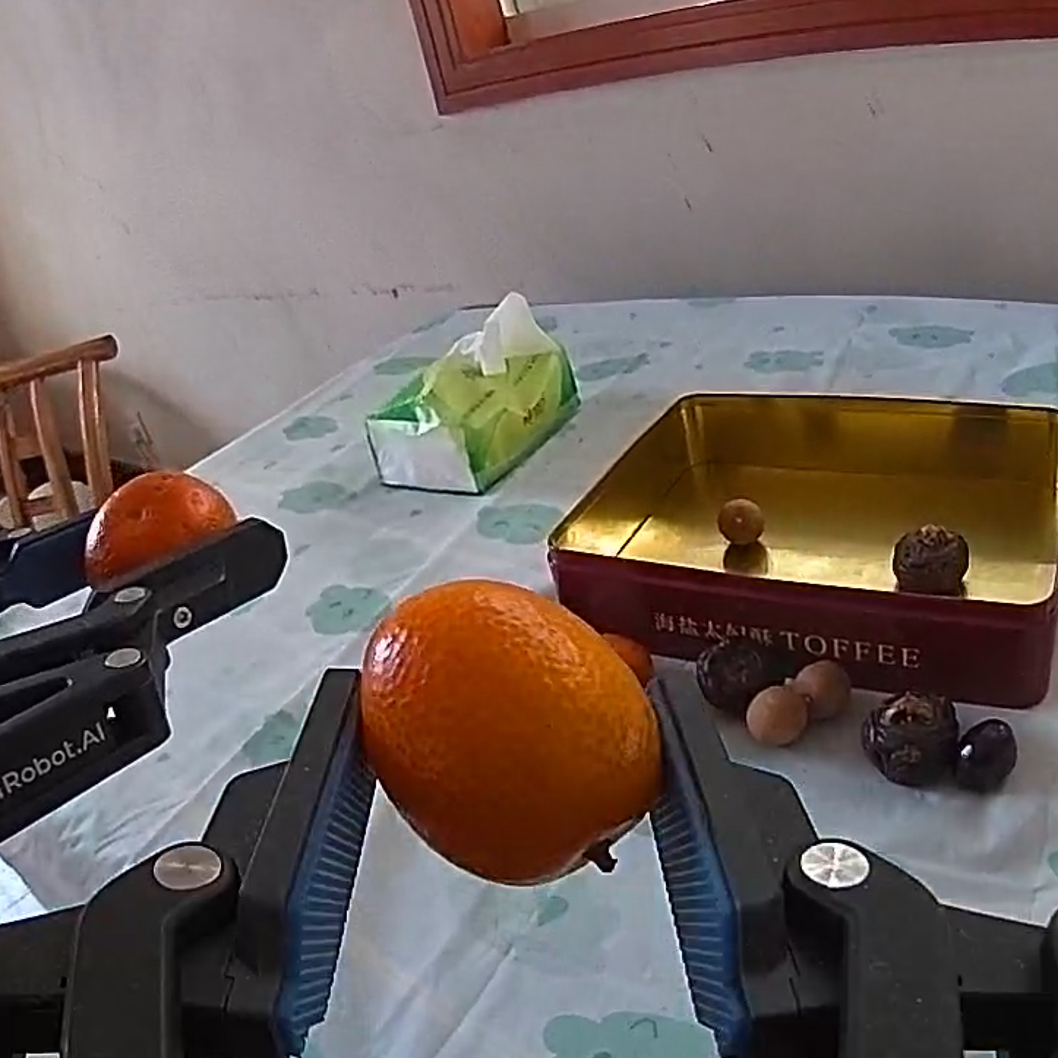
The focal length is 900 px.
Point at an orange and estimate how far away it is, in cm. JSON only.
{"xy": [508, 728], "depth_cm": 9.7}
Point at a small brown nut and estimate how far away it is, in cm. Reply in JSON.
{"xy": [776, 714], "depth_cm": 33.1}
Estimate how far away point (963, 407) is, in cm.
44.6
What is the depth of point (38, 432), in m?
1.336
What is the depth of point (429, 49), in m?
1.061
